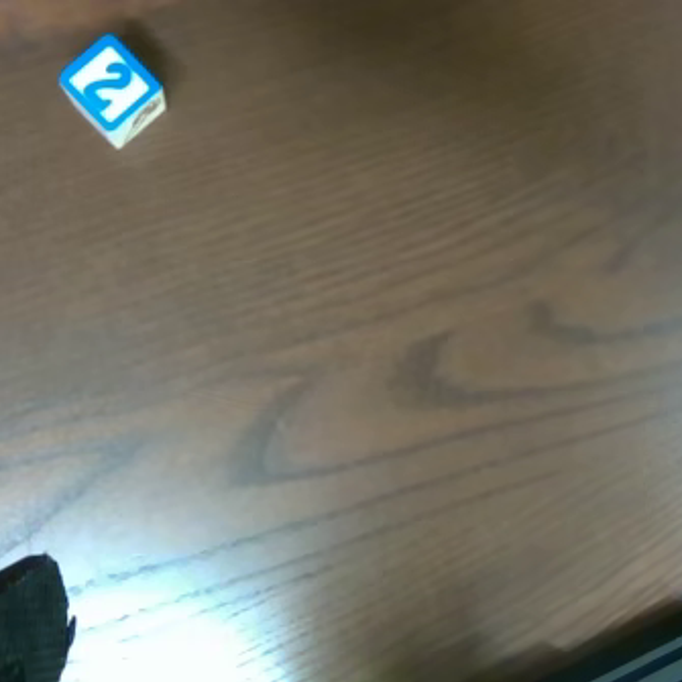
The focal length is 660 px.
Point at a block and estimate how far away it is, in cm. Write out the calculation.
Pixel: (112, 88)
Edge pixels: (85, 115), (141, 67)
Span in pixels = √((141 - 85)² + (115 - 67)²) = 74 px
True span ≈ 3.0 cm
Depth = focal length × true span / span in pixels = 660 × 3.0 / 74 = 26.8 cm
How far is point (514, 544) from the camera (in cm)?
36.3
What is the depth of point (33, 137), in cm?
28.9
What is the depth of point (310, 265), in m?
0.324
